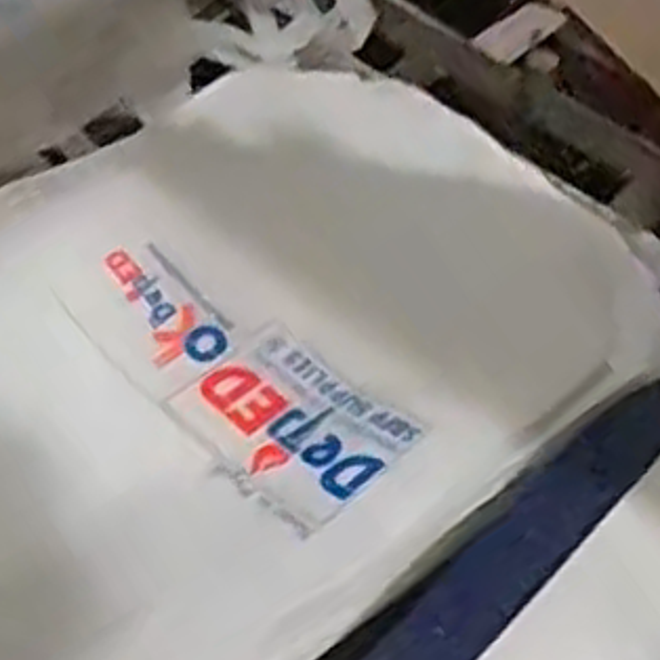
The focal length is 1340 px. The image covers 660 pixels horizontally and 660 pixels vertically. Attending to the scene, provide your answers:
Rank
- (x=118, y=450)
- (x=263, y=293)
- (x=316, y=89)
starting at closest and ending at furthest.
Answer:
(x=118, y=450) < (x=263, y=293) < (x=316, y=89)

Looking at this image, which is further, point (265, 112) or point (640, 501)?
point (265, 112)

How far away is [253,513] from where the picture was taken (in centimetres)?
68.3

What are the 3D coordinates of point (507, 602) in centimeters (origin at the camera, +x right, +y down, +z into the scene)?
(8.1, 12.4, 61.4)

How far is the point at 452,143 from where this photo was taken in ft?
2.821

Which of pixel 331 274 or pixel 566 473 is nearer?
pixel 566 473

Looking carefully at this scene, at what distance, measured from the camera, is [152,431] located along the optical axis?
713mm

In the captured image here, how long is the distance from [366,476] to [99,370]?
0.525ft

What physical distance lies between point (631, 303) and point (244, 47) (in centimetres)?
40.5

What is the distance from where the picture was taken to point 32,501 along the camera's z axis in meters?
0.679

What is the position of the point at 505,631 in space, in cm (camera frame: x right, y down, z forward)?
(7.8, 13.4, 59.7)

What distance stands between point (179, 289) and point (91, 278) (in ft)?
0.169

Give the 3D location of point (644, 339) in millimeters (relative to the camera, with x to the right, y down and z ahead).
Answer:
(177, 5, 765)

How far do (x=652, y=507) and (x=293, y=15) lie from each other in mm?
566

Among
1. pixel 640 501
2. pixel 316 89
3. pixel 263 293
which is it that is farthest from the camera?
pixel 316 89

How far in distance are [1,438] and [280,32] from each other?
18.66 inches

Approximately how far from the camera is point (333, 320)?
2.546 feet

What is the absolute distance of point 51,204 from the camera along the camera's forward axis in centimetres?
77.7

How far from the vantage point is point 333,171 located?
2.657ft

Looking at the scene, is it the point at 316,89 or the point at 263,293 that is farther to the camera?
the point at 316,89

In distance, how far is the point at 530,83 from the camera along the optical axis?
1033 millimetres

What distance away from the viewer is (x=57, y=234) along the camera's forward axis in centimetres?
76.8

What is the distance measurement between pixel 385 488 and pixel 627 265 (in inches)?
8.21
